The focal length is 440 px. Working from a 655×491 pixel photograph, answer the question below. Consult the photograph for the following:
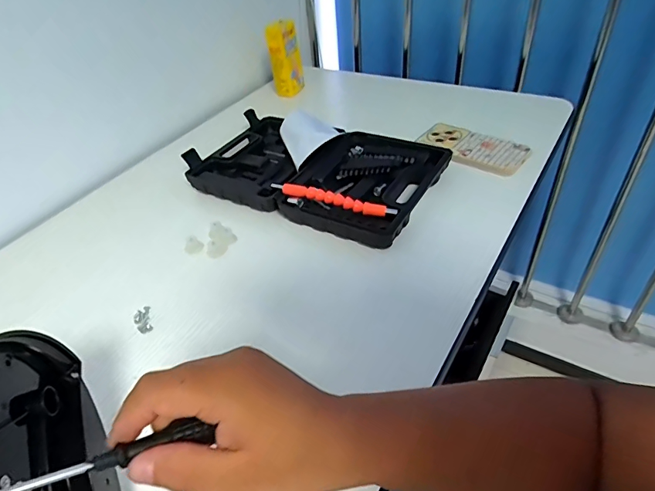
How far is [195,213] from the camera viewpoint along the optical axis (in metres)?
0.624

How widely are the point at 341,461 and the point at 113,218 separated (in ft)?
1.809

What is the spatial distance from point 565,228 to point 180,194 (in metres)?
0.997

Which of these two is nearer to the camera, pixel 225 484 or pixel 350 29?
pixel 225 484

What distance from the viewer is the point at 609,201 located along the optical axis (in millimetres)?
1081

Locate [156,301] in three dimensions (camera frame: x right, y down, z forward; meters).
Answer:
(-0.199, 0.065, 0.498)

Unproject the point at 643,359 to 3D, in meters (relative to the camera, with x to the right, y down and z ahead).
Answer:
(0.798, 0.289, 1.131)

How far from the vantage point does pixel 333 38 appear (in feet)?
3.929

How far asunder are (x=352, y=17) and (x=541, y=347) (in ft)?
3.342

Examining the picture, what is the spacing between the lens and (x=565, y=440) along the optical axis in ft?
0.954

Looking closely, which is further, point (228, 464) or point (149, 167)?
point (149, 167)

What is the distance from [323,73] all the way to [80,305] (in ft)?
2.712

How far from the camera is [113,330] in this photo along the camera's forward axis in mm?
471

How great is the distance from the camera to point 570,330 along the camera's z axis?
119.7 centimetres

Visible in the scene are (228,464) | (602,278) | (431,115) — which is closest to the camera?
(228,464)

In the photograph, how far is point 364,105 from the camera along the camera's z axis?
44.40 inches

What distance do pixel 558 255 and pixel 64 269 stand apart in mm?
1179

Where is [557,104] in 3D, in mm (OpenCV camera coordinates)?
(415, -256, 803)

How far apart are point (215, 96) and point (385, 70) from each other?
0.677 metres

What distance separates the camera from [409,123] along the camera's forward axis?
3.634ft

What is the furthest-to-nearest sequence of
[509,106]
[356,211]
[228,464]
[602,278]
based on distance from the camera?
1. [602,278]
2. [509,106]
3. [356,211]
4. [228,464]

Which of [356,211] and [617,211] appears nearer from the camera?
[356,211]

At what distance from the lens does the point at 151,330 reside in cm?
46.9
